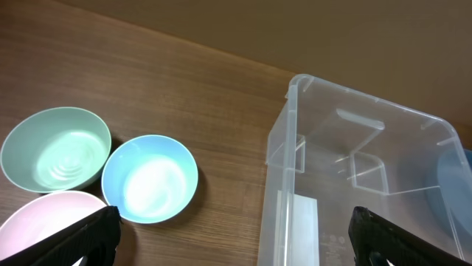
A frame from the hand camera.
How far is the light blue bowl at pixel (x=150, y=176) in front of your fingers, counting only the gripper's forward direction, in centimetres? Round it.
22 centimetres
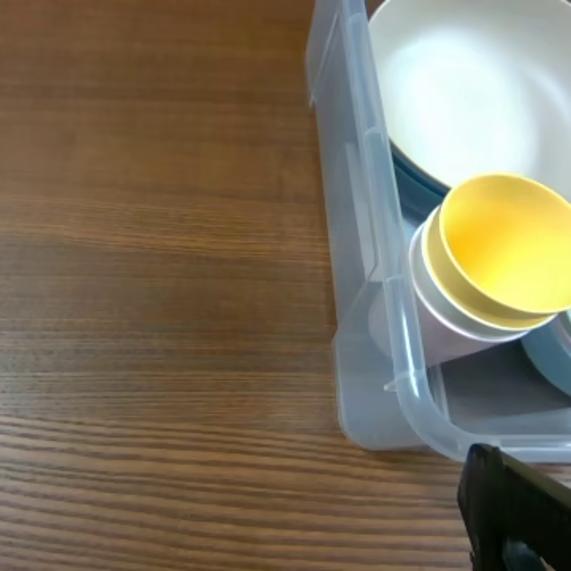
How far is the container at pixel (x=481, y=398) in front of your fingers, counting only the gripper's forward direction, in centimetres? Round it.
20 centimetres
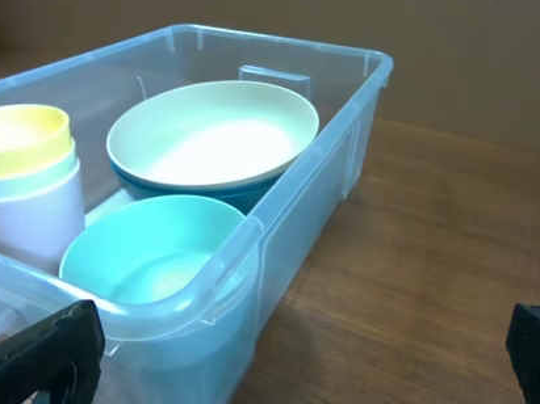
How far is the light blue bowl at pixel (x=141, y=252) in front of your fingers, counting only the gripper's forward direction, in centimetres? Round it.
18 centimetres
